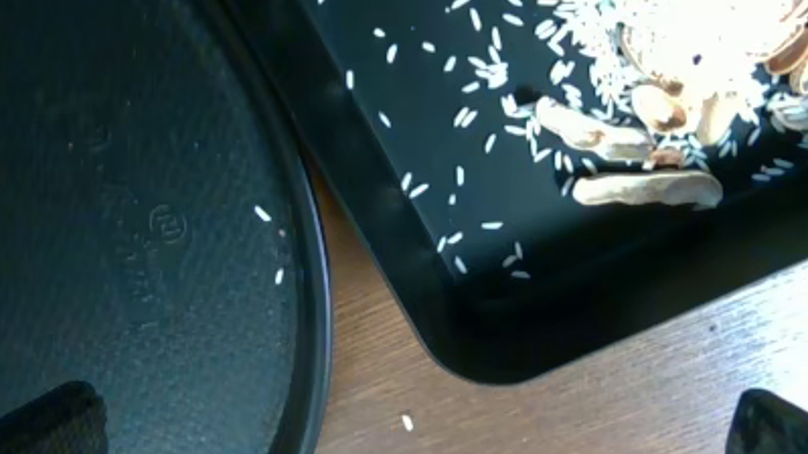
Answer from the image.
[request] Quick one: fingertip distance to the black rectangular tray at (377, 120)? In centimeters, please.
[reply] 13.9 cm.
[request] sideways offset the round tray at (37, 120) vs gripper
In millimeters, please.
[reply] Left by 135 mm.
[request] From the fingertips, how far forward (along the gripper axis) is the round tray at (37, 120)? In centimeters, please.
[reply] 14.7 cm.
